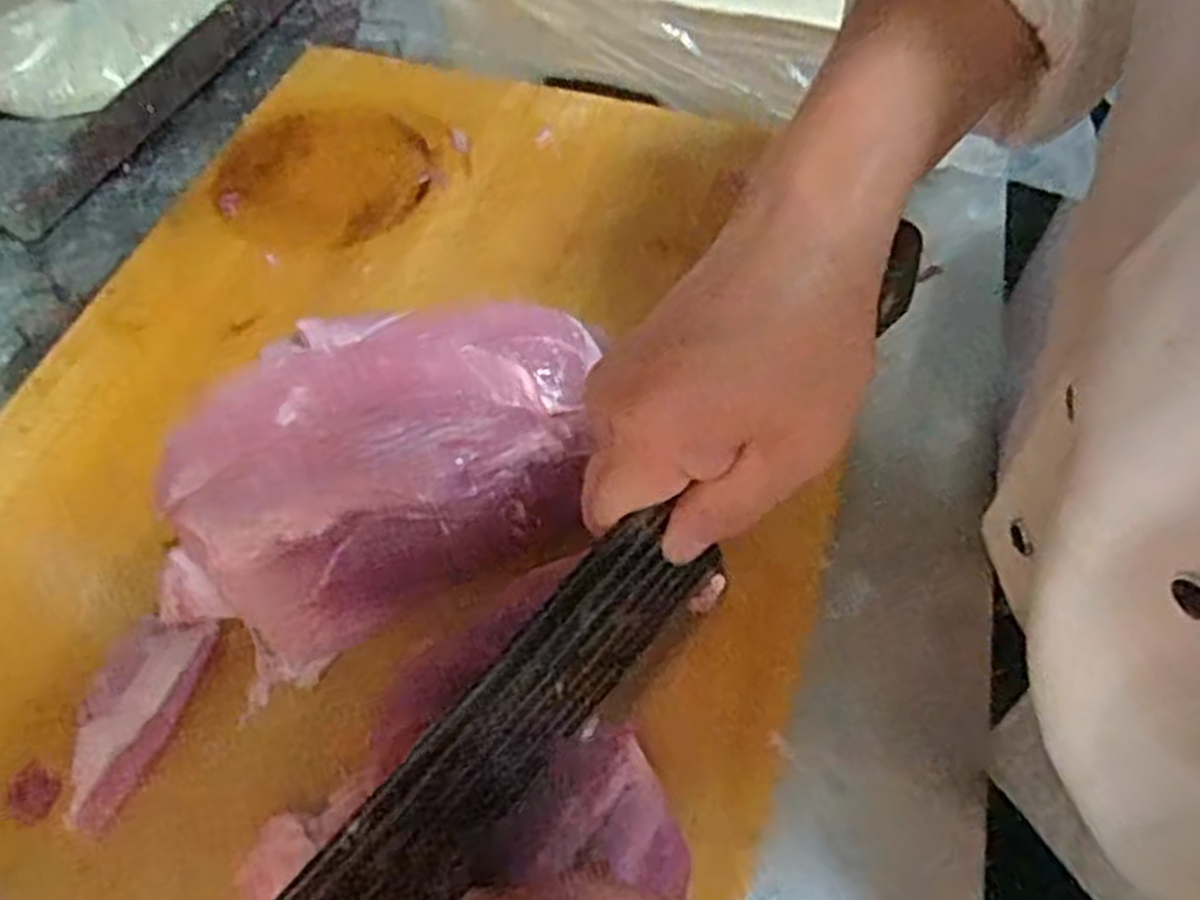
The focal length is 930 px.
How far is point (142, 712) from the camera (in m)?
0.33
